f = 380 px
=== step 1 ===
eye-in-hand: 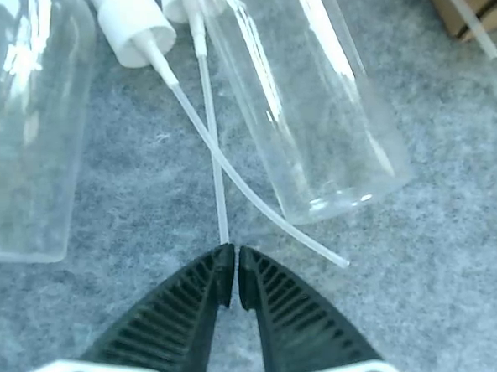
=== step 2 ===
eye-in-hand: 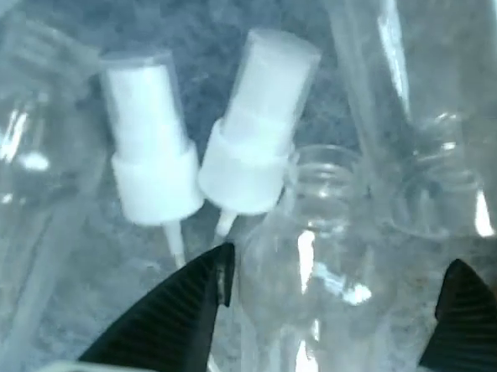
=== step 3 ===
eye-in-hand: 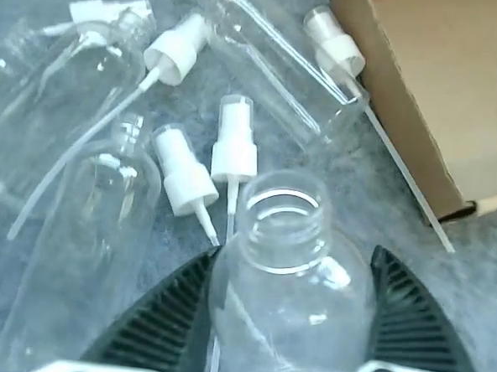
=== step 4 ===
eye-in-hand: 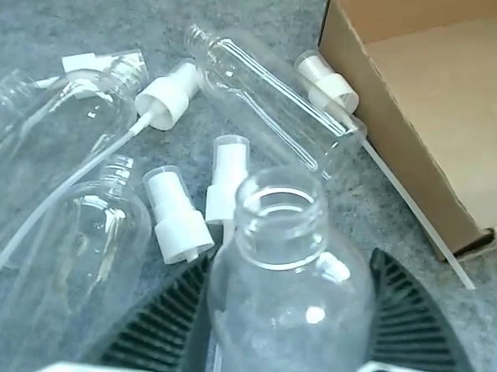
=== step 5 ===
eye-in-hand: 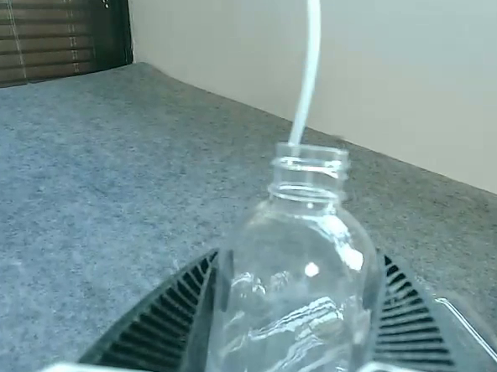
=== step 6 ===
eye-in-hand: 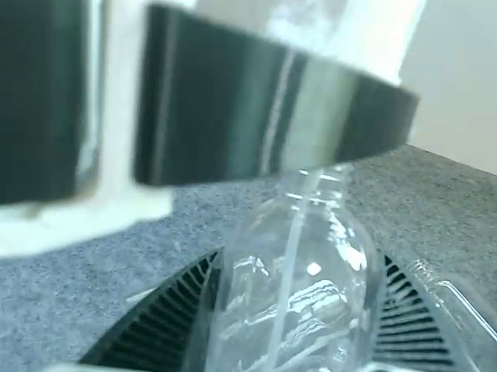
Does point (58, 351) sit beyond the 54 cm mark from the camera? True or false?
False
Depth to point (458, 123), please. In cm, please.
41.8
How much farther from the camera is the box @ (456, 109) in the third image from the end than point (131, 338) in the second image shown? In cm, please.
12.6
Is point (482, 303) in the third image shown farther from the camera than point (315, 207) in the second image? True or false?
True
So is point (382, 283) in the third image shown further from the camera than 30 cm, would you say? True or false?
False
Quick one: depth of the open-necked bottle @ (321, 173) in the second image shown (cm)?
11.1
